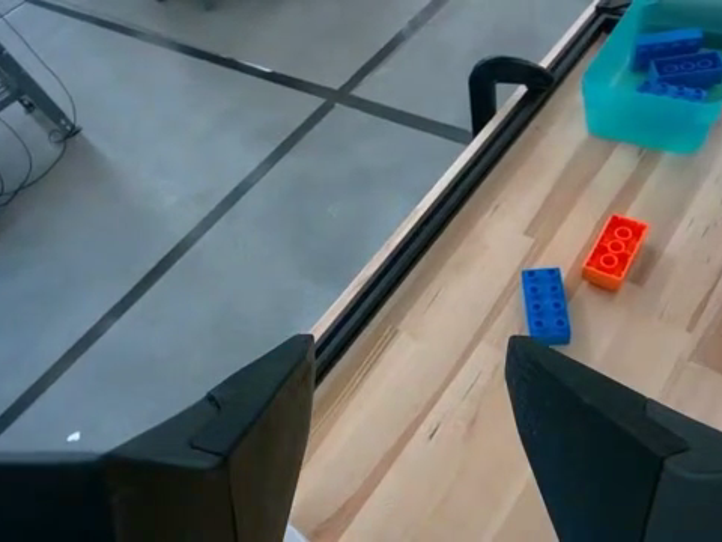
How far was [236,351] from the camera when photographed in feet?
5.233

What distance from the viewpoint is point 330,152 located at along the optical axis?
2008 millimetres

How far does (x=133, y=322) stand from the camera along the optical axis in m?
1.792

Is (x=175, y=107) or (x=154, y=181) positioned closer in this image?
(x=154, y=181)

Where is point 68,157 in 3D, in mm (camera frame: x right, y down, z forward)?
(-1521, -590, 2565)

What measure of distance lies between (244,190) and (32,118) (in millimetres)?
1766

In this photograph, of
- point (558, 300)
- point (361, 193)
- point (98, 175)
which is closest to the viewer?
point (558, 300)

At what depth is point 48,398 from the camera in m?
1.702

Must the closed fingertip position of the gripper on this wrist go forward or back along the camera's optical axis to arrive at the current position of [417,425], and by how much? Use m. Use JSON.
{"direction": "forward", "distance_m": 0.273}

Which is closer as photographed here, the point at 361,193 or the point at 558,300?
the point at 558,300

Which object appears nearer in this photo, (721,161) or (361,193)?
(721,161)

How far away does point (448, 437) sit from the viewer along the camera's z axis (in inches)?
14.58

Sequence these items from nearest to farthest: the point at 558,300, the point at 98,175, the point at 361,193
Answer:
the point at 558,300, the point at 361,193, the point at 98,175

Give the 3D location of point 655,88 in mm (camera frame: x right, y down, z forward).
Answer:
(295, -183, 479)

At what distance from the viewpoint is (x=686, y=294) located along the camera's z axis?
1.249 ft

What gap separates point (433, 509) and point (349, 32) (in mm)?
2565

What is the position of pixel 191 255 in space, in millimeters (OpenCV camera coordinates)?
(-655, -60, 1908)

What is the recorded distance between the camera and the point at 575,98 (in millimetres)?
537

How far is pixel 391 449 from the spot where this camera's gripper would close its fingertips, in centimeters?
29.4

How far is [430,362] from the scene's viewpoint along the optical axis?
40.9 cm

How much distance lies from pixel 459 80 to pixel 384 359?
6.124ft

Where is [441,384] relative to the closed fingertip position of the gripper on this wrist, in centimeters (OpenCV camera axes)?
(5.3, 7.3, 28.6)

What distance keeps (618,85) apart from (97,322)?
187.5 cm

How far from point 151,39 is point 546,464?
3.604 m

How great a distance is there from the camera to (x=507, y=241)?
17.96 inches

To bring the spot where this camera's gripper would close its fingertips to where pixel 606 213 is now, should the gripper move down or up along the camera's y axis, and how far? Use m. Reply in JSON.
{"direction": "up", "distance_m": 0.074}

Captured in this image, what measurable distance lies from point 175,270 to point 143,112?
1.189 m
